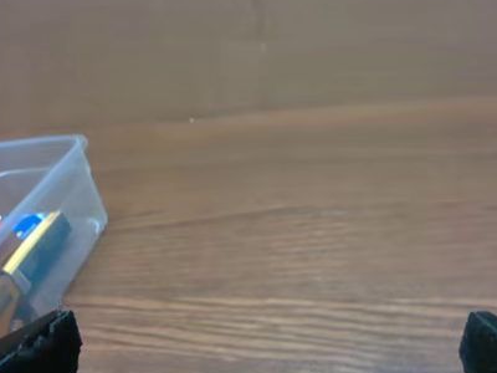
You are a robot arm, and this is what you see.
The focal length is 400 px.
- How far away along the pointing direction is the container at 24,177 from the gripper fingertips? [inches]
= 12.8
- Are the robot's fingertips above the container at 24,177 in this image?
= no
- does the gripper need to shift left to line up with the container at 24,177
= yes
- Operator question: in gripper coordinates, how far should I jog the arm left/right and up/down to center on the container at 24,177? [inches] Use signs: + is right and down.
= -10.4, 4.0
